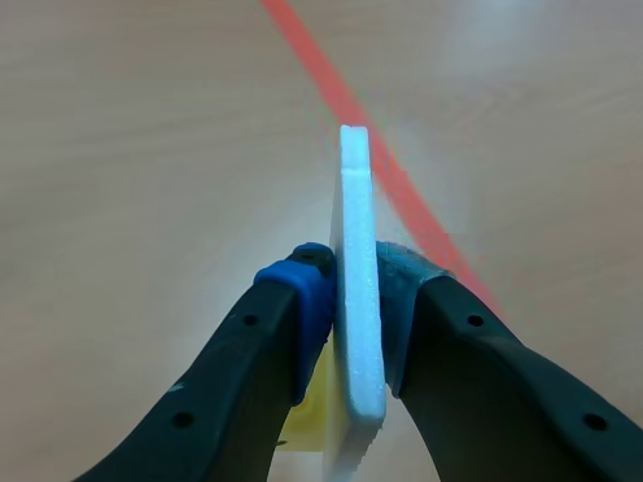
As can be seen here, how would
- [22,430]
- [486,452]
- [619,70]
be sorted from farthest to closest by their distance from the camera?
[619,70]
[22,430]
[486,452]

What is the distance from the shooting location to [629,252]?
29.1 centimetres

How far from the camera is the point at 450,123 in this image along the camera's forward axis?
12.96 inches

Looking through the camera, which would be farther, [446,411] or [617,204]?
[617,204]

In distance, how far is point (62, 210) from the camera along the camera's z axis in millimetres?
247

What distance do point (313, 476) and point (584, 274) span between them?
0.593ft

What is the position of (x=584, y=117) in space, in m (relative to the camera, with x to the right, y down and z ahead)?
(0.182, -0.086, 0.356)

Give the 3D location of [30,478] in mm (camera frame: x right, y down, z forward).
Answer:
(-106, 87, 180)

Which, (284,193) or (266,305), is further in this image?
(284,193)

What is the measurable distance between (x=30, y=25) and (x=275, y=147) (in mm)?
184

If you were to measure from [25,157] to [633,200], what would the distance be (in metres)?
0.352

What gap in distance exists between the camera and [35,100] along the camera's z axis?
0.285 meters

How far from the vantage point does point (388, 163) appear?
0.300 meters

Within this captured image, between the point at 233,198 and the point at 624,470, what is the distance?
0.230 meters

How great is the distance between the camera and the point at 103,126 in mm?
282

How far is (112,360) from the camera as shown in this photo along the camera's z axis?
20.9cm

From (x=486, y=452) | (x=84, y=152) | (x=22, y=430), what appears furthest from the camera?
(x=84, y=152)

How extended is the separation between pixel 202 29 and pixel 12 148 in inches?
5.94

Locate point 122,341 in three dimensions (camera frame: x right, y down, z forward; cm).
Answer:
(-8.5, 4.3, 21.5)

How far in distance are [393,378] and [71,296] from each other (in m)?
0.171

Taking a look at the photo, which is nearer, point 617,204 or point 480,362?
point 480,362

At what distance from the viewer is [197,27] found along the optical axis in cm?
34.5

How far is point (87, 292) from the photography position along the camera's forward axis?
224mm
